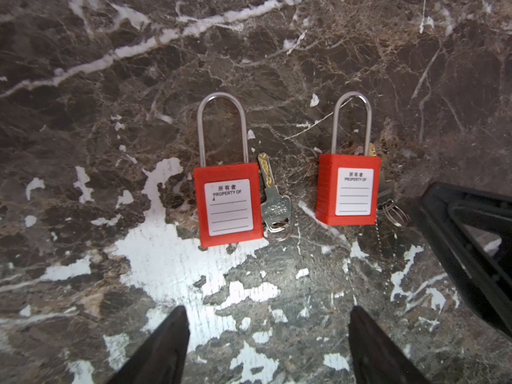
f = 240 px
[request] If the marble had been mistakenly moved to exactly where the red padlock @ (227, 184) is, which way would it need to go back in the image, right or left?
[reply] Left
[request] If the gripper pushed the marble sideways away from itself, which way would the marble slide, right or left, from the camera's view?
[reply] Left
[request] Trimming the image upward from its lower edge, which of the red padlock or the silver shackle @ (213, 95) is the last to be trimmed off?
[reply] The silver shackle
